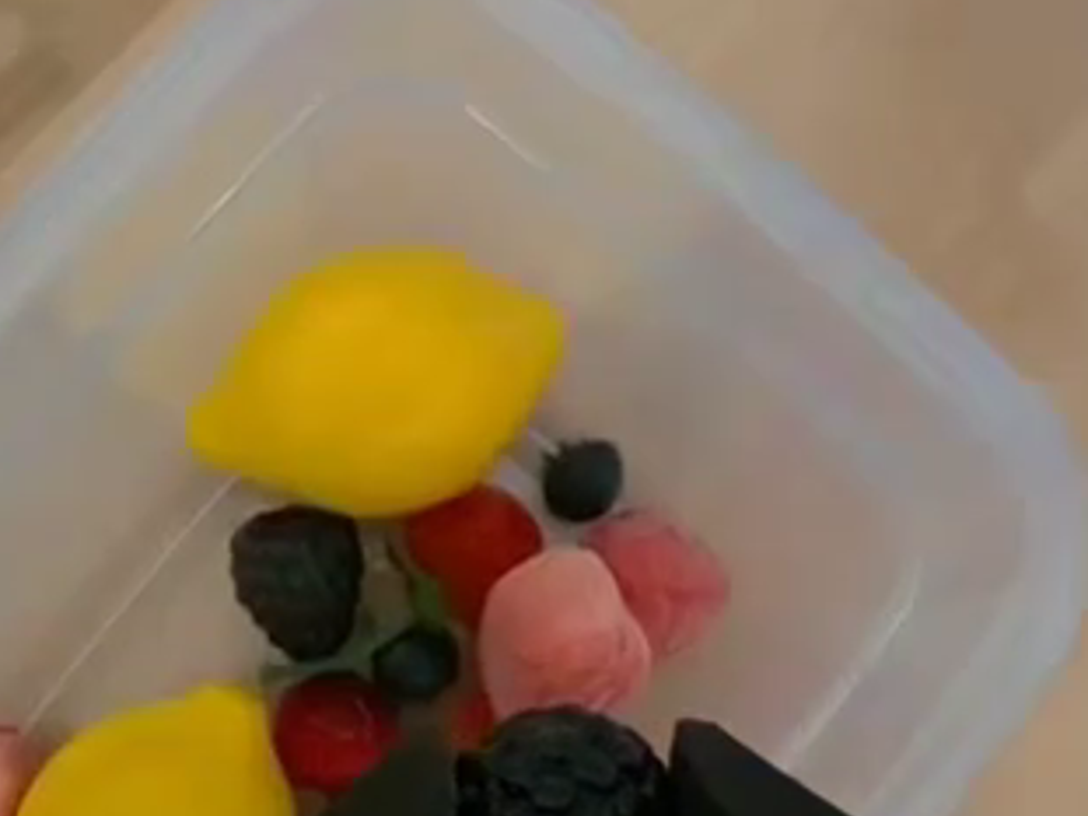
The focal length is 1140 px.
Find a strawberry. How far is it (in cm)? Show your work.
Pixel: (474, 534)
Endpoints: (434, 578), (526, 507)
Size in the image = sqrt((526 - 434)**2 + (578 - 507)**2) = 116 px
Actual size ~ 2.0 cm
Depth = focal length * actual size / size in the image = 1140 * 2.0 / 116 = 19.7 cm
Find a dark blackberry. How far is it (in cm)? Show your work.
Pixel: (295, 548)
Endpoints: (297, 506), (297, 660)
Size in the image = 660 - 506 = 154 px
Actual size ~ 2.7 cm
Depth = focal length * actual size / size in the image = 1140 * 2.7 / 154 = 20.0 cm
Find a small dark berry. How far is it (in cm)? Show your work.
Pixel: (421, 660)
Endpoints: (380, 683), (456, 645)
Size in the image = sqrt((456 - 380)**2 + (683 - 645)**2) = 85 px
Actual size ~ 1.5 cm
Depth = focal length * actual size / size in the image = 1140 * 1.5 / 85 = 20.1 cm
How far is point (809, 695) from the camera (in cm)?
21.9
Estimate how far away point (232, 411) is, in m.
0.184
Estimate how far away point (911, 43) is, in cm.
22.6
